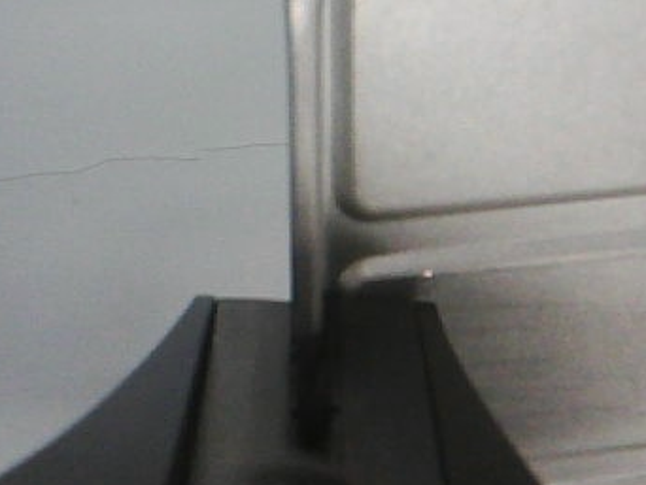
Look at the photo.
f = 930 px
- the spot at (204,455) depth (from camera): 9.1 centimeters.
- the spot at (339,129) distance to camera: 11.4 centimeters.
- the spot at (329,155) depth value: 11.4 centimeters.
